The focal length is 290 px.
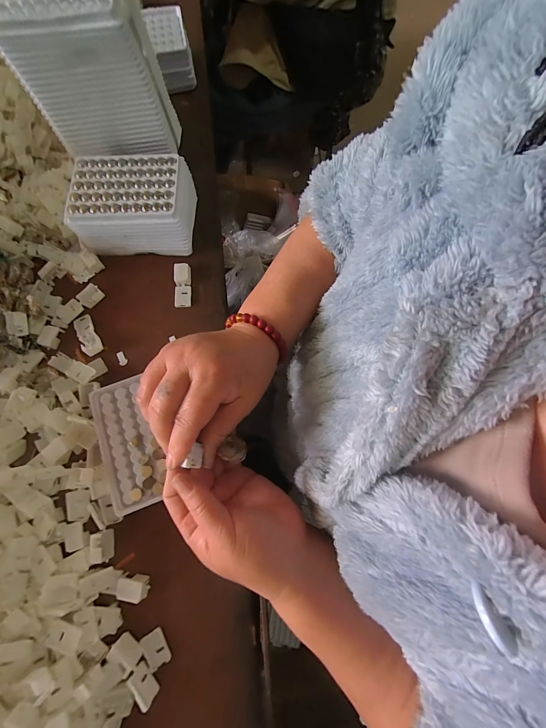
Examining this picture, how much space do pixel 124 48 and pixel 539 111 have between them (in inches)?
14.70

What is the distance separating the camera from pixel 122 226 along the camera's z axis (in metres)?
0.327

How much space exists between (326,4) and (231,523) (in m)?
0.952

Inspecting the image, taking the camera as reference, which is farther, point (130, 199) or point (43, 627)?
point (130, 199)

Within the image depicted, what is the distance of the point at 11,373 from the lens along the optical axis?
12.38 inches

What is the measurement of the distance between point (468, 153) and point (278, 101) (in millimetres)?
857

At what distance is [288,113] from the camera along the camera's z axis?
0.768 m

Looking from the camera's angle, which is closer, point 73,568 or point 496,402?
point 496,402

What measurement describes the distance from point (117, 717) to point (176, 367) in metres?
0.309

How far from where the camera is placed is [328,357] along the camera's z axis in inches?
9.01

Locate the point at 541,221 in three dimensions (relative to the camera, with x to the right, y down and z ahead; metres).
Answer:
(0.095, -0.051, 0.102)

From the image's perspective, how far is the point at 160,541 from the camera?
29.6 centimetres

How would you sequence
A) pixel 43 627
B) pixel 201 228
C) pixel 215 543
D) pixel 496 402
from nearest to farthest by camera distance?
pixel 496 402 → pixel 215 543 → pixel 43 627 → pixel 201 228

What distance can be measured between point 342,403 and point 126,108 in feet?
1.344

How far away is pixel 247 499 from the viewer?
244 millimetres

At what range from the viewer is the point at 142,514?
0.983 feet

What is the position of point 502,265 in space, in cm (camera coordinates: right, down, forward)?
(8.8, -3.8, 11.0)

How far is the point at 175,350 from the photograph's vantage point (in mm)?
202

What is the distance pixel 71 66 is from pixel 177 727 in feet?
2.060

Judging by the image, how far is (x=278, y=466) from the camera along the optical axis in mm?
373

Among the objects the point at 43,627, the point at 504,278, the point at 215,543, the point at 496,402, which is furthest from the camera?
the point at 43,627

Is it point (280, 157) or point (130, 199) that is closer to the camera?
point (130, 199)

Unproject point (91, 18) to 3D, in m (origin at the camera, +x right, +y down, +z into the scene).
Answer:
(-0.166, -0.317, 0.254)
